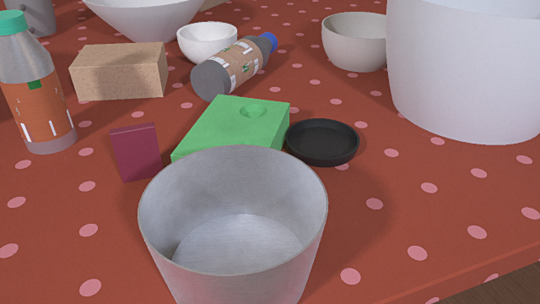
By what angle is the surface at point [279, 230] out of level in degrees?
Approx. 1 degree
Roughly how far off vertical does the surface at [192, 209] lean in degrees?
Approx. 8 degrees
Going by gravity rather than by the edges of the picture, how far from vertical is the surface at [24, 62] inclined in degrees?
Approx. 24 degrees
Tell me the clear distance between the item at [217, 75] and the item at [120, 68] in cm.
Approx. 4 centimeters
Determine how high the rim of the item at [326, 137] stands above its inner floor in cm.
Approx. 1 centimeter
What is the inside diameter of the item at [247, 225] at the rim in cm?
Approx. 12 centimeters
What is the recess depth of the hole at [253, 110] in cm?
Approx. 1 centimeter
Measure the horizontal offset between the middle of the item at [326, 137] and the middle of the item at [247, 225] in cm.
Approx. 18 centimeters
